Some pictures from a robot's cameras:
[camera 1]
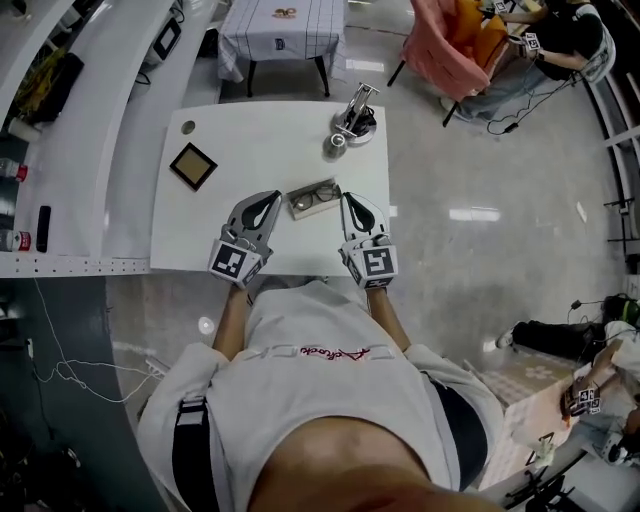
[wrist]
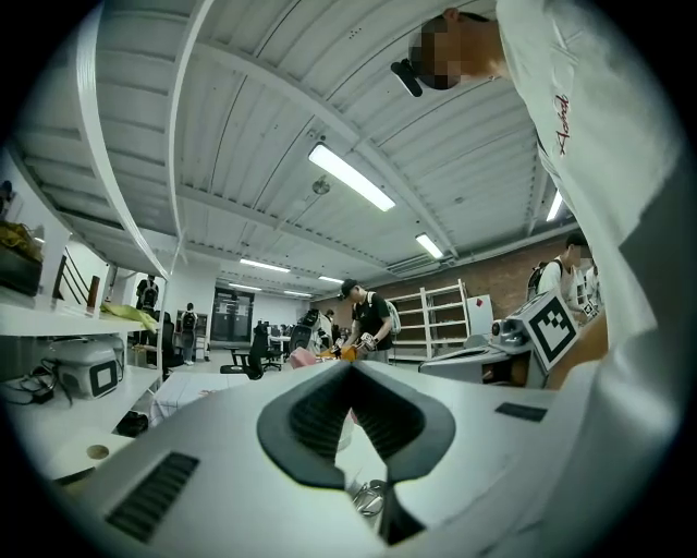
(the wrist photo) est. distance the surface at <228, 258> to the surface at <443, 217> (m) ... 4.92
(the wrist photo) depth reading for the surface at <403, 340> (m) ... 4.42
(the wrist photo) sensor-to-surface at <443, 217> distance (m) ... 2.70
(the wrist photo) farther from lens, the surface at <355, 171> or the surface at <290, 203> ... surface at <290, 203>
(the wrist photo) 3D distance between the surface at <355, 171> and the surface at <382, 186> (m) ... 0.77
